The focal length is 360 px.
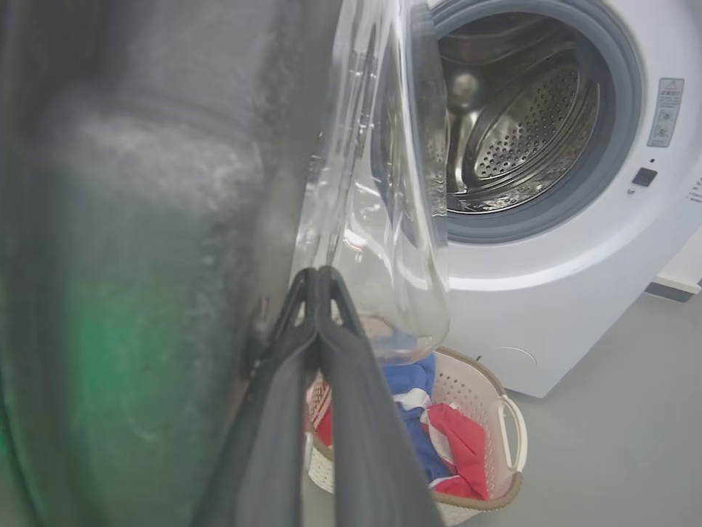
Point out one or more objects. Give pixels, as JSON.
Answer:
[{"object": "washing machine door", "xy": [125, 256]}, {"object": "clear glass bowl", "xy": [381, 242]}]

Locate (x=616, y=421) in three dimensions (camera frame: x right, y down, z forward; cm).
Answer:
(54.6, 32.5, 75.1)

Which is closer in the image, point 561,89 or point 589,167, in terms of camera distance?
point 589,167

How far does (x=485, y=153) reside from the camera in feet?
2.836

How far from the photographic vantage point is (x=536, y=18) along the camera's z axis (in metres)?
0.403

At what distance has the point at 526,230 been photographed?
54.5 centimetres

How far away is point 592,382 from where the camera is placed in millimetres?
825

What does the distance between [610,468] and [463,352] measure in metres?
0.337

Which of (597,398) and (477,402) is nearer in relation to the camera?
(477,402)

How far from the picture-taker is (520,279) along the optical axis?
58.4 cm

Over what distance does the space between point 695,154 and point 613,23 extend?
192 mm

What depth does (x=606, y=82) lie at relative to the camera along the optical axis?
1.396 feet

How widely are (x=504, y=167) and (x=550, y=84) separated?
194 mm

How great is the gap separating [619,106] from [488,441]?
48.6cm

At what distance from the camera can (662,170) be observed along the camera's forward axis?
18.19 inches

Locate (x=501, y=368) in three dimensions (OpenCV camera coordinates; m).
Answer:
(0.282, 0.198, 0.693)

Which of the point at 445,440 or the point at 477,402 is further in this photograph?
the point at 477,402

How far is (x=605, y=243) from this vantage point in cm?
52.8
